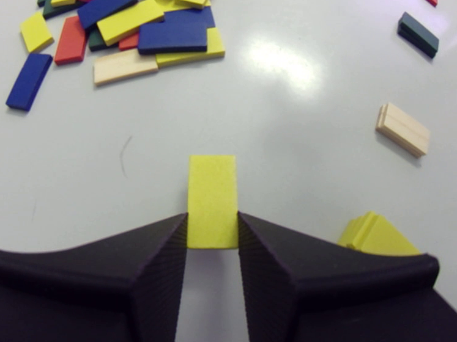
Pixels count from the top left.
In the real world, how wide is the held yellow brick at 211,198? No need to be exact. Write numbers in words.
one inch

